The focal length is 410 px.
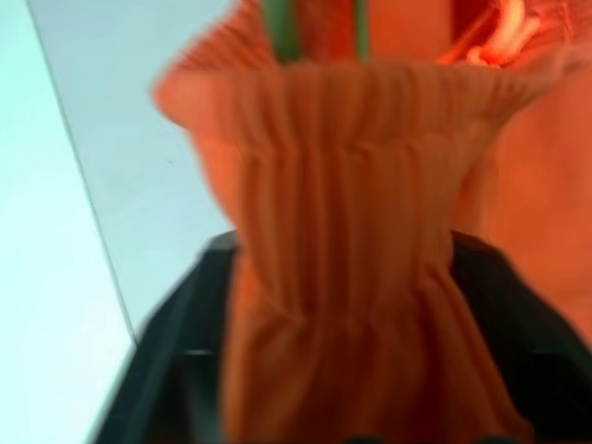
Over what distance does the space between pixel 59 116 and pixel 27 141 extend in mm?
40

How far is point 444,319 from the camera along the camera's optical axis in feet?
0.21

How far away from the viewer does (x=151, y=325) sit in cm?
6.4

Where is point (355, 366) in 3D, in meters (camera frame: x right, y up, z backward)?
(0.009, -0.022, -0.062)

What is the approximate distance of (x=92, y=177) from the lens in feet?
0.97

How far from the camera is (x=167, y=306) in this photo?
2.61 inches

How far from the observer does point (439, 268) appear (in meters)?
0.07

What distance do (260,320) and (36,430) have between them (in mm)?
289

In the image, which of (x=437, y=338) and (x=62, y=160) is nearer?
(x=437, y=338)

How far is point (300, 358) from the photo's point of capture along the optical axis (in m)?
0.06

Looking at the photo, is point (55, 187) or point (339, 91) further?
point (55, 187)

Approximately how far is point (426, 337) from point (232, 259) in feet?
0.11

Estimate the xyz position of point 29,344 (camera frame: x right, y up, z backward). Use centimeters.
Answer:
(-18.9, -8.7, -28.4)

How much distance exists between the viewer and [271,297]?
2.52 inches

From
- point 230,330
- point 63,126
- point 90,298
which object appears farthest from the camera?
point 63,126

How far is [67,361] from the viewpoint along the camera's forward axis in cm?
26.6

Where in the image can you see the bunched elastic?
(333, 278)

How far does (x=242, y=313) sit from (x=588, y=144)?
0.598ft
